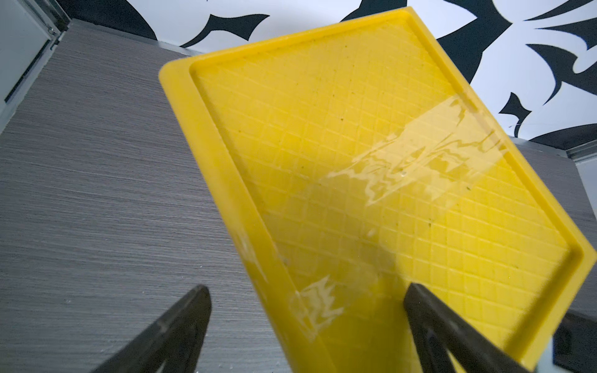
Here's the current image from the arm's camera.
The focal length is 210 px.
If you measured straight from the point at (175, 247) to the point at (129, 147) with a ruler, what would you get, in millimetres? 152
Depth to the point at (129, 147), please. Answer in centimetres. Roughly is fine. 30
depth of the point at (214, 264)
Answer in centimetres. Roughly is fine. 27
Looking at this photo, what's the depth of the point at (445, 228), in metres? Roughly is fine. 0.11
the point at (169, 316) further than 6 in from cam Nope
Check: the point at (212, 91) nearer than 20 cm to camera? Yep
